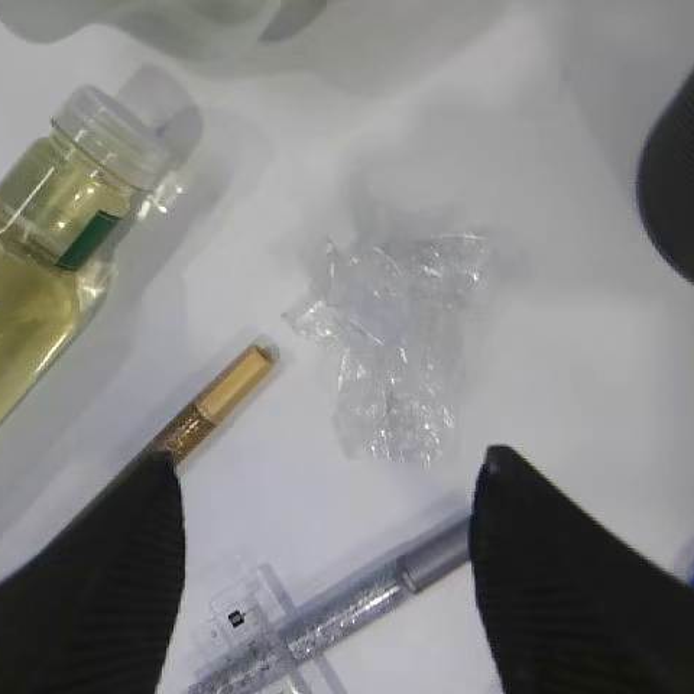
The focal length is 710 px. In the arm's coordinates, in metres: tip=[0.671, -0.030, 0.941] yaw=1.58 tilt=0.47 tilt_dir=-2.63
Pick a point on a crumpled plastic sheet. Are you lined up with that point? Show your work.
Crumpled plastic sheet: at (396, 354)
Where the gripper would land: (410, 379)
Error right in the image ≈ -0.006 m
Error up in the image ≈ 0.010 m
Image right, in the arm's axes = (cos(yaw), sin(yaw)) = (cos(1.58), sin(1.58)) = (-0.009, 1.000)
Image up, in the arm's axes = (-sin(yaw), cos(yaw)) = (-1.000, -0.009)
Move = error right × image right + error up × image up = -0.006 × (-0.009, 1.000) + 0.010 × (-1.000, -0.009) = (-0.010, -0.006) m
Target = tip + move = (0.671, -0.030) + (-0.010, -0.006) = (0.661, -0.036) m
Length of the move = √((-0.010)² + (-0.006)²) = 0.012 m
Lined up (within 0.02 m)? 0.012 < 0.02, so yes
